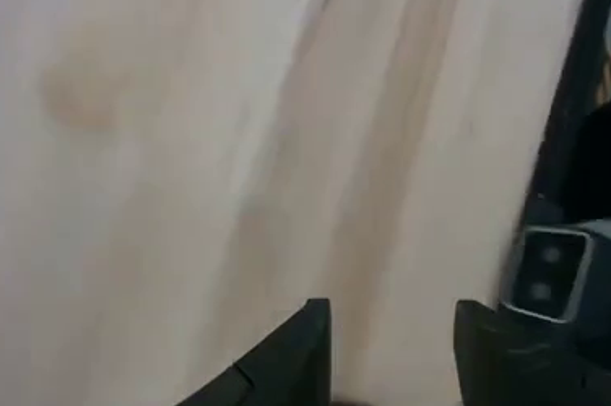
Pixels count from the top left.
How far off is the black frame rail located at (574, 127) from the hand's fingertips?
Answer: The black frame rail located at (574, 127) is 23.7 cm away.
